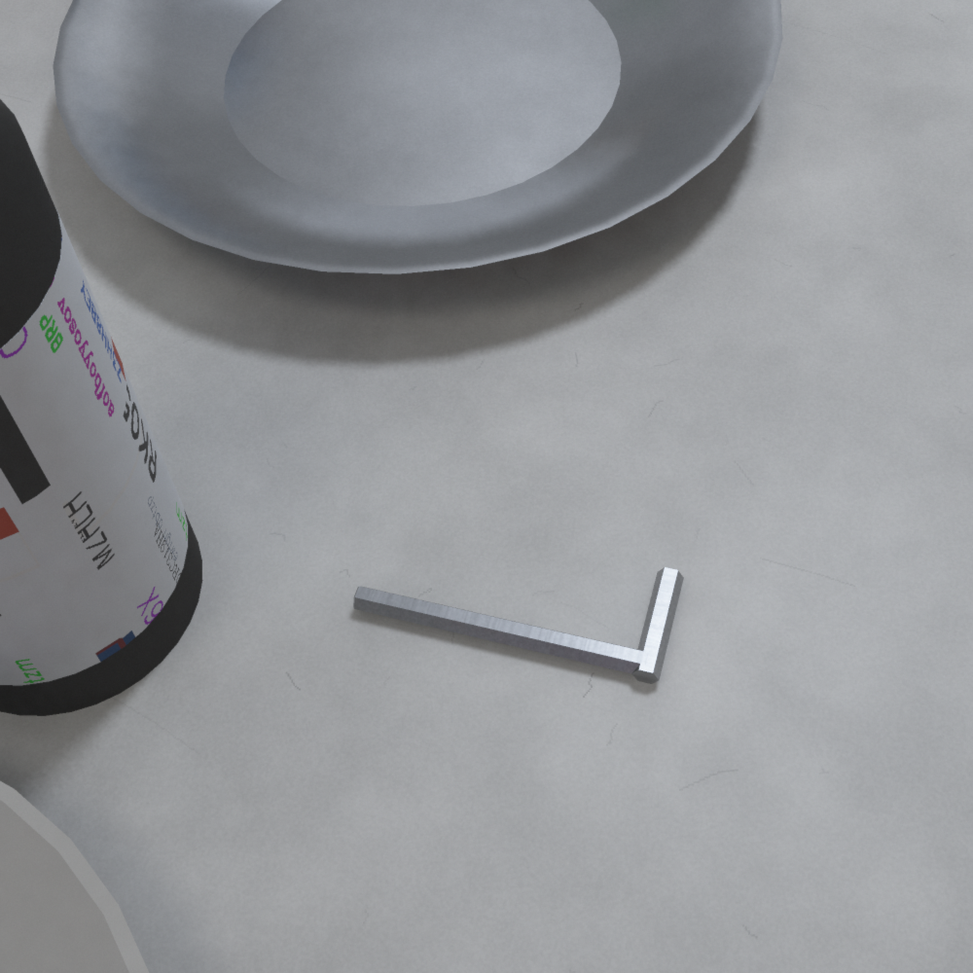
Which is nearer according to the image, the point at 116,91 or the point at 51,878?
the point at 51,878

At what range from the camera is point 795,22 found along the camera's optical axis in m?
0.416

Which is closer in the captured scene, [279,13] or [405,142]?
[405,142]

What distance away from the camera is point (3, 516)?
23.2cm

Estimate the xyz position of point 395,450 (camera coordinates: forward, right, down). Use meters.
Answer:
(0.325, -0.023, -0.009)

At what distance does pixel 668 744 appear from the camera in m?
0.276

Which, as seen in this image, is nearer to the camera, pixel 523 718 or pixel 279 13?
pixel 523 718

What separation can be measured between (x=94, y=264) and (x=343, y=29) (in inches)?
4.62

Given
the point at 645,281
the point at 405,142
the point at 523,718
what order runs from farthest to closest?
1. the point at 405,142
2. the point at 645,281
3. the point at 523,718

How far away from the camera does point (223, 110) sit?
399mm

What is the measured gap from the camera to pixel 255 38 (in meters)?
0.420

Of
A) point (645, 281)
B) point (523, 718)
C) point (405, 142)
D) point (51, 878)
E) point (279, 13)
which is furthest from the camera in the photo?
point (279, 13)

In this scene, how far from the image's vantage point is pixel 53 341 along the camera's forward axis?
22.1 centimetres

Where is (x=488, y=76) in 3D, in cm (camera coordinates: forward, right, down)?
(40.2, 0.1, -12.6)

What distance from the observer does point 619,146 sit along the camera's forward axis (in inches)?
14.70

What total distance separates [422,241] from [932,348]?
13.5 centimetres

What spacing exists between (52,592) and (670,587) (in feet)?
0.430

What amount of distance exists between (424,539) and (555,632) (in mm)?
42

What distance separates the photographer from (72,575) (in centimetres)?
25.4

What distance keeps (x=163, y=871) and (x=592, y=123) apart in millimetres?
242

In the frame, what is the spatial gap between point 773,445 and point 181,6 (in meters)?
0.242

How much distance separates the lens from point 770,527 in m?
0.306

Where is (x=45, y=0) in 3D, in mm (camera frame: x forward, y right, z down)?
(445, -150, -165)
